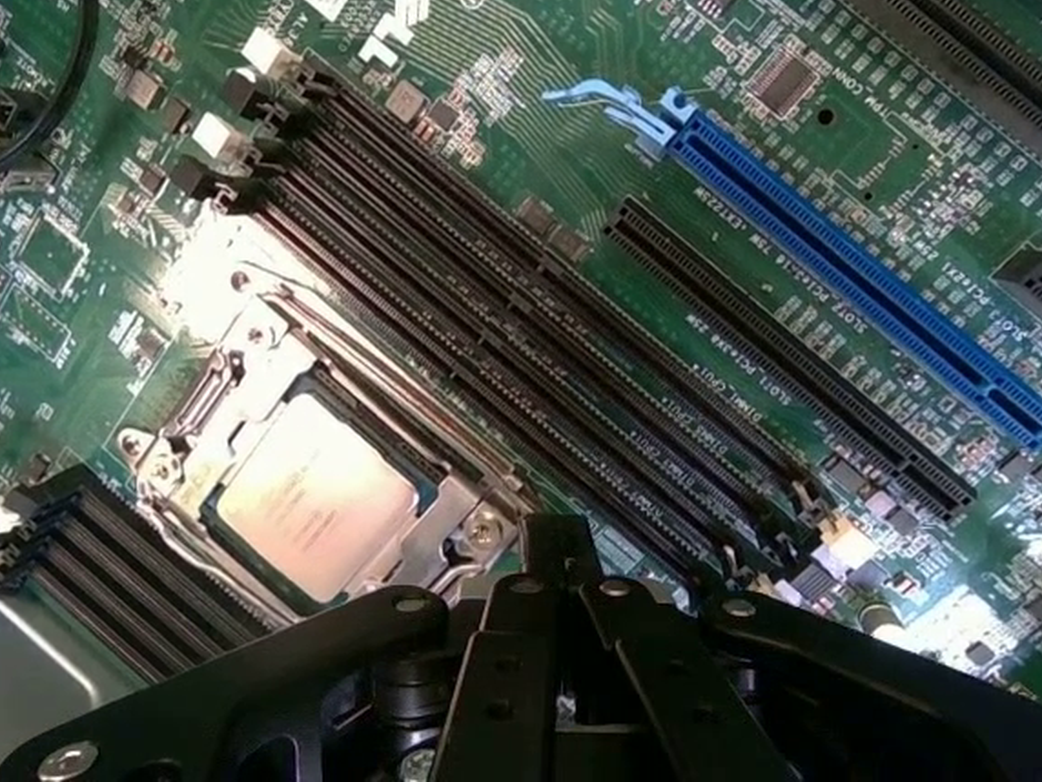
**Toward the cpu: must the motherboard at [514, 108] shift left or right in the frame?
[a] left
[b] right**
a

**Which direction, right or left, would a robot push the metal-framed socket to get it to the motherboard at [514, 108]?
[a] left
[b] right**
b

**Picture-wise, does getting the motherboard at [514, 108] to the cpu require moving it down or up?
[a] up
[b] down**
b

**With the motherboard at [514, 108] as the reference, is the metal-framed socket down or up on screen?
[a] up
[b] down**
b

